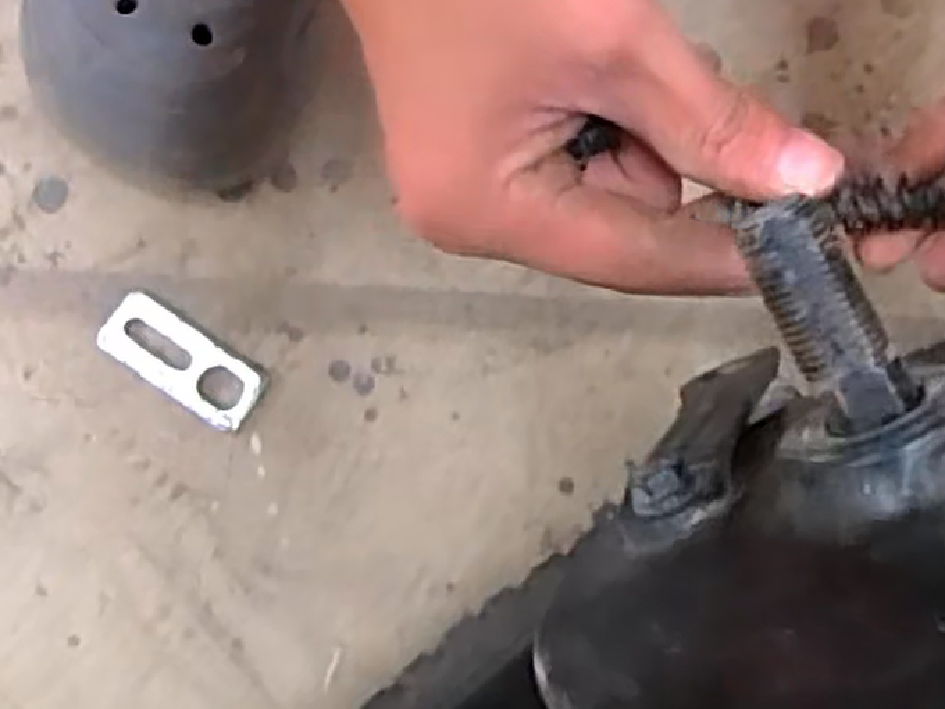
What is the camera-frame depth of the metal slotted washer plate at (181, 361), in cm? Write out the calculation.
Edges: (111, 313), (253, 410)
Actual size across the line of sight ≈ 5.9 cm
Size in pixels = sqrt((253 - 111)^2 + (410 - 313)^2) = 172 px
Focal length ≈ 1120 px
Depth = focal length * actual size / size in pixels = 1120 * 5.9 / 172 = 38.4 cm
